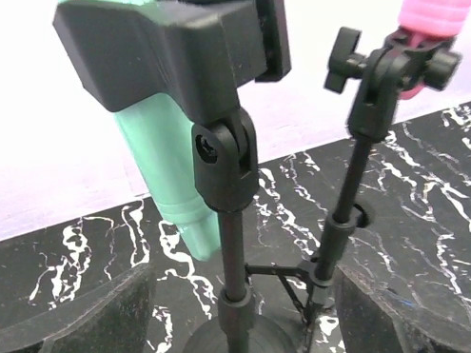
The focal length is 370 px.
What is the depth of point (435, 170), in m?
0.51
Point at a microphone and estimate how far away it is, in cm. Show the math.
Pixel: (432, 17)
Edges: (399, 21), (464, 21)
Span in pixels = 464 - 399 = 65 px
Physical span ≈ 3.0 cm
Distance from the camera = focal length · physical span / span in pixels = 370 · 3.0 / 65 = 17.1 cm
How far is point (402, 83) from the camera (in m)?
0.16
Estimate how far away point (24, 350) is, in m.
0.07
